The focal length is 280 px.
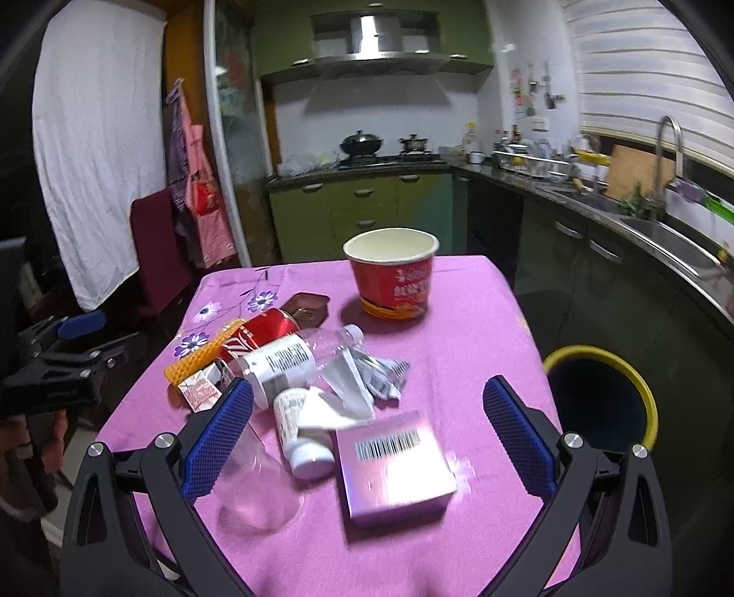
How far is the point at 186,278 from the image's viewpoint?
4.414 ft

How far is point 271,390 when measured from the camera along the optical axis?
260 millimetres

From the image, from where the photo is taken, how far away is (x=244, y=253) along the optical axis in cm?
137.9

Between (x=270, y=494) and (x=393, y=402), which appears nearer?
(x=270, y=494)

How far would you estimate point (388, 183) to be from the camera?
175.7 centimetres

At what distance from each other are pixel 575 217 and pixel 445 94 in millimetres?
1879

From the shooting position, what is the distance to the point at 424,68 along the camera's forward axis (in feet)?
5.087

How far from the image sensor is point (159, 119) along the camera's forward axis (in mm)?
914

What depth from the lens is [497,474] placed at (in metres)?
0.204

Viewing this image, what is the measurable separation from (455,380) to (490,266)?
0.943 feet

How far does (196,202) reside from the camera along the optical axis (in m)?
1.113

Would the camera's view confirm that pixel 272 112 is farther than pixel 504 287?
Yes

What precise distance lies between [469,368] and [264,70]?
85.71 inches

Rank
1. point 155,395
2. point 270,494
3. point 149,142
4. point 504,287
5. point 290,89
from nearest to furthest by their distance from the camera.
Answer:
point 270,494 < point 155,395 < point 504,287 < point 149,142 < point 290,89

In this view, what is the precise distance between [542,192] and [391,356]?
948 mm

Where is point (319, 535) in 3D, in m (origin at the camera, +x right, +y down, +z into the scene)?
(-0.039, 0.195, 0.175)

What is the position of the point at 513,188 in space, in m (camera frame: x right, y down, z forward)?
(0.625, -0.484, 1.010)

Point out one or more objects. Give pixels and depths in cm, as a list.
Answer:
- purple box (395,469): 18.0 cm
